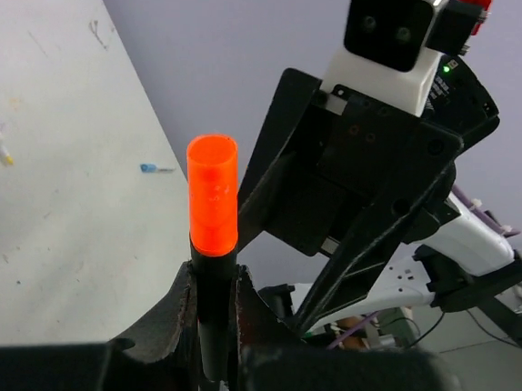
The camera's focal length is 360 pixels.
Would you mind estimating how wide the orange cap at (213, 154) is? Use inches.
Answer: about 0.6 inches
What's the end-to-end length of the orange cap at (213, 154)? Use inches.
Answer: about 1.6 inches
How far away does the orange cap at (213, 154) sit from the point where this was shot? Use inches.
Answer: about 4.1 inches
